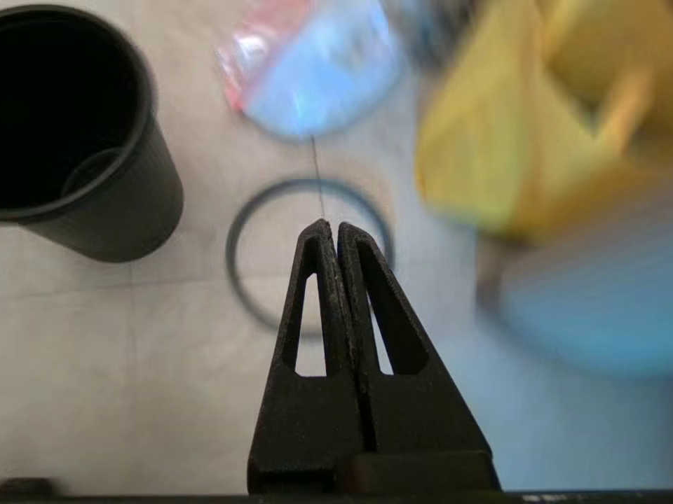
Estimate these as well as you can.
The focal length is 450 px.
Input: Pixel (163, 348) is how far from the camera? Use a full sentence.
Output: Pixel (163, 348) has a depth from the camera of 25 in.
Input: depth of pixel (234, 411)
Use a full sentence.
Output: The distance between the lens and pixel (234, 411) is 25 in.
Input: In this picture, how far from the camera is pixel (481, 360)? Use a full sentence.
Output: In this image, the depth of pixel (481, 360) is roughly 27 in.
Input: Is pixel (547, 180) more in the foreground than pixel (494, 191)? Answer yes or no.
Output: yes
